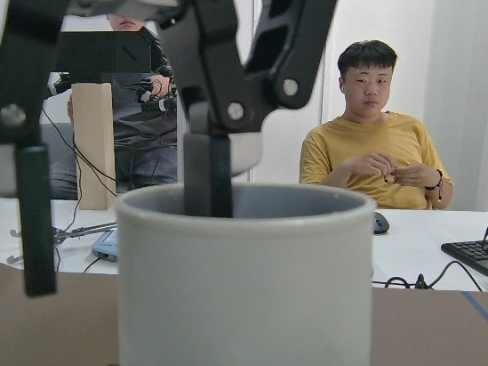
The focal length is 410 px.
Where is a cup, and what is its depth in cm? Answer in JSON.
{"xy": [266, 287], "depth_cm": 10.7}
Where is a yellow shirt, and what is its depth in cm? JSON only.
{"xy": [402, 136], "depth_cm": 152.6}
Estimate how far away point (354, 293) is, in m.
0.12
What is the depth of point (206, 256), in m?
0.11
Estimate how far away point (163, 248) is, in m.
0.11
